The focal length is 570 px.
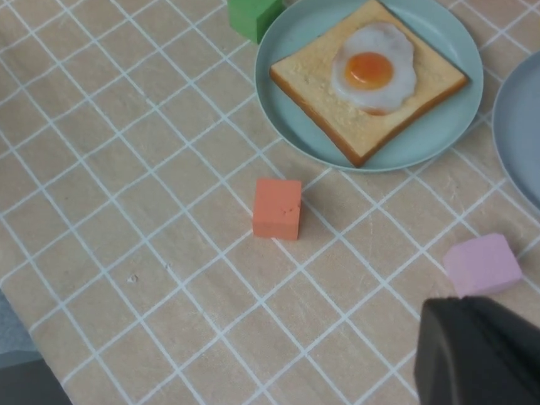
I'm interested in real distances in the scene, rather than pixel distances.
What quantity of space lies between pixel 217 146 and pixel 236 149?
0.052 feet

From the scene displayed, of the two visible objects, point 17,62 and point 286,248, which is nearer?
point 286,248

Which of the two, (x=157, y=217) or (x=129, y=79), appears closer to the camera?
(x=157, y=217)

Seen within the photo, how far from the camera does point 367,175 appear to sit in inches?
18.34

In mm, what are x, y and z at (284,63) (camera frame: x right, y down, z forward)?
(12, -119, 490)

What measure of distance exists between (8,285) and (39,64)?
0.690 ft

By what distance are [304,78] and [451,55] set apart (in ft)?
0.424

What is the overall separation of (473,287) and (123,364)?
9.92 inches

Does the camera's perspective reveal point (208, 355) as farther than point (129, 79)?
No

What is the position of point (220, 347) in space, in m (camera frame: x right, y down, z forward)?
(-0.036, 0.106, 0.414)

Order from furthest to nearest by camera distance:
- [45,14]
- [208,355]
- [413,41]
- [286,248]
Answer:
[45,14], [413,41], [286,248], [208,355]

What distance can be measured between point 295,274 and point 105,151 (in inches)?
7.64

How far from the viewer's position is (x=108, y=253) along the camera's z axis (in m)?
0.444

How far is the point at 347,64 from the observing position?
19.00 inches

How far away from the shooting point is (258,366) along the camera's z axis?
1.339 feet

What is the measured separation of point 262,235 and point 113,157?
14.7cm

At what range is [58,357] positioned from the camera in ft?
1.360

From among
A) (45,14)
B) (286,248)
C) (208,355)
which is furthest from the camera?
(45,14)

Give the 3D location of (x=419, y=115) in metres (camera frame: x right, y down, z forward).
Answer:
(0.121, -0.071, 0.474)

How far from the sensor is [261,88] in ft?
1.590

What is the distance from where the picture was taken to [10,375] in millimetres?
668

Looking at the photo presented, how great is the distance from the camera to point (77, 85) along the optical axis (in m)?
0.508

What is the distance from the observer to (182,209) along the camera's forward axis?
0.457 meters
